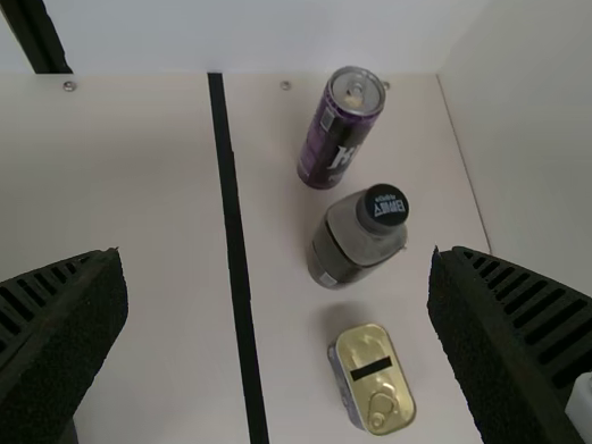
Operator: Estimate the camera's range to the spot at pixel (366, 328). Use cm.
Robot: 43.3 cm
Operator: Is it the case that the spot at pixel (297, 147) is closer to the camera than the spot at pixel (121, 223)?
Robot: nope
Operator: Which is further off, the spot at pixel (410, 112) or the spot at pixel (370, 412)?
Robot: the spot at pixel (410, 112)
